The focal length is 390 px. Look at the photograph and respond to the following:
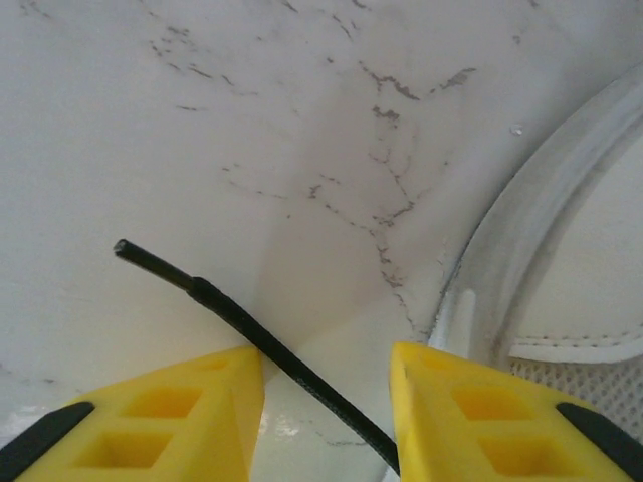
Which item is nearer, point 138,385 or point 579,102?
point 138,385

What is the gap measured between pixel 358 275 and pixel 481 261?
0.029 metres

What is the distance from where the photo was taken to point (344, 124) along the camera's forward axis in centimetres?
8.8

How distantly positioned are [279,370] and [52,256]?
0.054m

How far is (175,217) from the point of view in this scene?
0.079 m

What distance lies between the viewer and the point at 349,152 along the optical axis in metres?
0.089

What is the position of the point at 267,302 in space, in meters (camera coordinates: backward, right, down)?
(-0.090, -0.012, 0.014)

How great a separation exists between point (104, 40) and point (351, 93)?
49mm

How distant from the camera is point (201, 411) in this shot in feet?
0.205

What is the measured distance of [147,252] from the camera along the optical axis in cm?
7.8

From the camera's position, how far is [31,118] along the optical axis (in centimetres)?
6.8

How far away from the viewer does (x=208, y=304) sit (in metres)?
0.084

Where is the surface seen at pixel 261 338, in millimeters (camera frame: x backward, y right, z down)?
(-90, -13, 23)

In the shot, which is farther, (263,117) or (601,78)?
(601,78)

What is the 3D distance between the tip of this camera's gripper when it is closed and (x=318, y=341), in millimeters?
5

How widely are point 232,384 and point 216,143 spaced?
0.047 metres

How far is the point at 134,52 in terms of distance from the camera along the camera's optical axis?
2.81 inches

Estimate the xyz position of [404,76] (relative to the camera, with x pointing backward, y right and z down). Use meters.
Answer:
(-0.090, 0.019, -0.038)

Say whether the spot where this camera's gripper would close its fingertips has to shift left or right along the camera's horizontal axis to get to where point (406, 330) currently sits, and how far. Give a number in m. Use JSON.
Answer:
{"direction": "right", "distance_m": 0.022}

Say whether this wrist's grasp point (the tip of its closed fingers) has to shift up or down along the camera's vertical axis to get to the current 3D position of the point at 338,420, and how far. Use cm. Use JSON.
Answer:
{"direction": "down", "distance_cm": 1.8}

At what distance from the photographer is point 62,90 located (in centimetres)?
6.9

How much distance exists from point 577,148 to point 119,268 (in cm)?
9.8

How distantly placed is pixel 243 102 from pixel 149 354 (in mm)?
56

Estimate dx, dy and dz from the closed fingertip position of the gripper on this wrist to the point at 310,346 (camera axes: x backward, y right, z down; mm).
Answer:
(-1, -3, -3)
